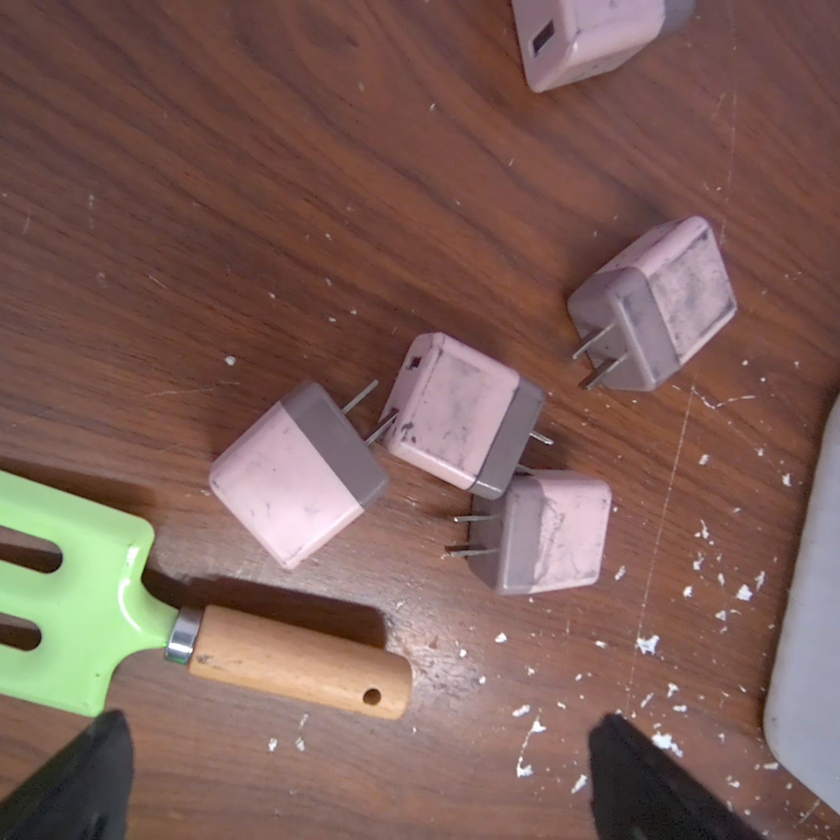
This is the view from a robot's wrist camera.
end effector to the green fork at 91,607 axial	5 cm
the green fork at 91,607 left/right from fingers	Left by 8 cm
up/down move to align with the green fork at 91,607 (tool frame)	Down by 2 cm
